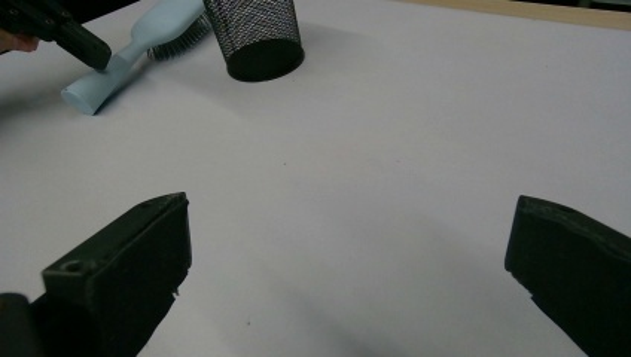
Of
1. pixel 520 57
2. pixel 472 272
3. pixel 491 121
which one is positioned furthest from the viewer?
pixel 520 57

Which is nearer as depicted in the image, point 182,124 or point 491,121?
point 491,121

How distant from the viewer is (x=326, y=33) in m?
0.371

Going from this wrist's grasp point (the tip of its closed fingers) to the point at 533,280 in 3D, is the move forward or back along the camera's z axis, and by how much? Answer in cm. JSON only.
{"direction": "back", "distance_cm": 3.5}

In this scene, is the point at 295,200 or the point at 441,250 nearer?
the point at 441,250

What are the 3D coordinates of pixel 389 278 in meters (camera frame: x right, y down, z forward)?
(0.037, 0.050, 0.162)

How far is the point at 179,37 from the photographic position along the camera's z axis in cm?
40.3

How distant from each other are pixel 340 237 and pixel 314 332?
0.173 ft

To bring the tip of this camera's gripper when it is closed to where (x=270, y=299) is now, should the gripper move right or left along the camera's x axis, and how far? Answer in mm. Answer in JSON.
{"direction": "left", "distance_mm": 32}

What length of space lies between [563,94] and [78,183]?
0.376m

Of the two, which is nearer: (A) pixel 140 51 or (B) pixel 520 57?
(B) pixel 520 57

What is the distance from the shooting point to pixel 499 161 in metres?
0.202

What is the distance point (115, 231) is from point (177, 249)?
0.017 meters

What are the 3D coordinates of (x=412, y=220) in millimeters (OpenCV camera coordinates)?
(55, 24, 183)

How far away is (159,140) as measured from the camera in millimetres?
277

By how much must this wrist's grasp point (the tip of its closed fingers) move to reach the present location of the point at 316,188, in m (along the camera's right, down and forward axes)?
(-0.008, 0.000, 0.099)

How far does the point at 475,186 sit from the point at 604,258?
13.6cm

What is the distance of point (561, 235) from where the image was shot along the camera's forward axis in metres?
0.069

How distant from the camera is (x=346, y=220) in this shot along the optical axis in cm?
19.0

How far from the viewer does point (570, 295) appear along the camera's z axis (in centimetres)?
6.9

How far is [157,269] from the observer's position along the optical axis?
73mm

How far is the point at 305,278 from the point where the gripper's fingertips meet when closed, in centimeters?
7.5

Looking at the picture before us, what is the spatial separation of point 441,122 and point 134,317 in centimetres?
22.4

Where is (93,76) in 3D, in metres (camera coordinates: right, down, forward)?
(-0.222, -0.102, 0.321)

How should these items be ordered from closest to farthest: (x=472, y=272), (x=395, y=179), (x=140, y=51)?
(x=472, y=272), (x=395, y=179), (x=140, y=51)

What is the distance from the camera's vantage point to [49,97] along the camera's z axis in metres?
0.370

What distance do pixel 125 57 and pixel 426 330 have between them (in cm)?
38.2
